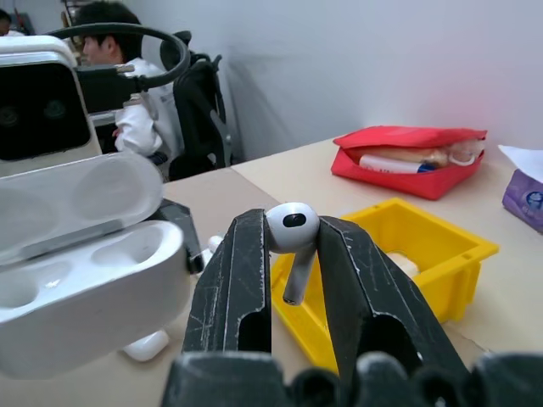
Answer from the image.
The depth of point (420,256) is 13.5 in.
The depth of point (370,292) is 2.5 in.
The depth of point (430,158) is 20.4 in.
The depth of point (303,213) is 3.7 in.
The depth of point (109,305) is 3.6 in.
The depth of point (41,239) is 4.2 in.
